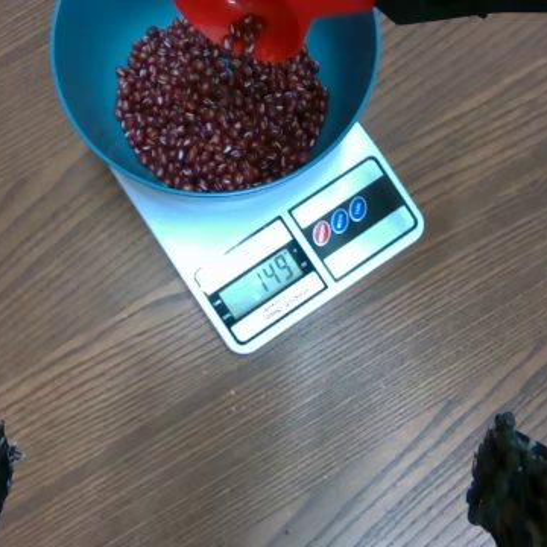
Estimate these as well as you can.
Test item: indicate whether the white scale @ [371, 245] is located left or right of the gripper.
right
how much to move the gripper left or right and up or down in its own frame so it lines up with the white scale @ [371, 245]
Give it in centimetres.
right: 7.8 / down: 5.1
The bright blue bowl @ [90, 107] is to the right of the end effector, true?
no
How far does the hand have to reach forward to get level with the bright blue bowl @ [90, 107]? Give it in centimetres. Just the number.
21.5
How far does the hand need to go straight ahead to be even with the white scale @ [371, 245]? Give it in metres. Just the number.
0.225
